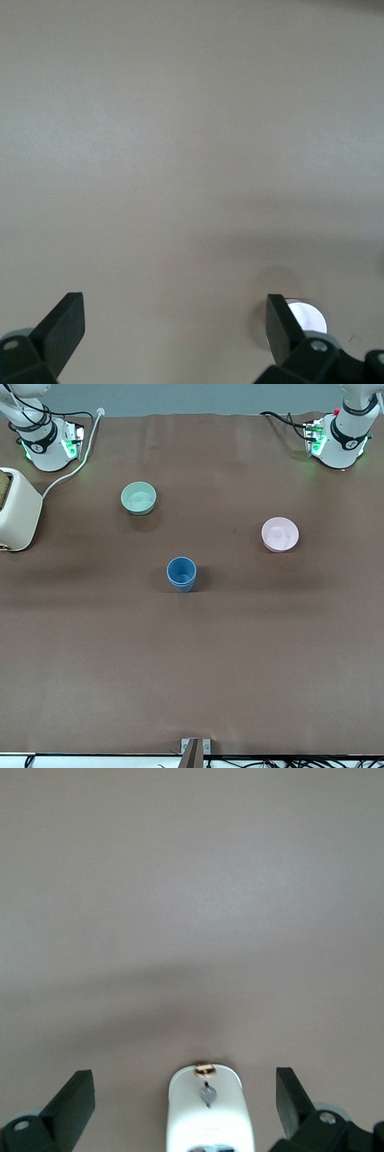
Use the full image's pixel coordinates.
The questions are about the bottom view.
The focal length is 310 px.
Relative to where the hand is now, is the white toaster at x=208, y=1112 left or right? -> Right.
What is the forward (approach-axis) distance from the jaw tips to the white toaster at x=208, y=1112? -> 262 mm.
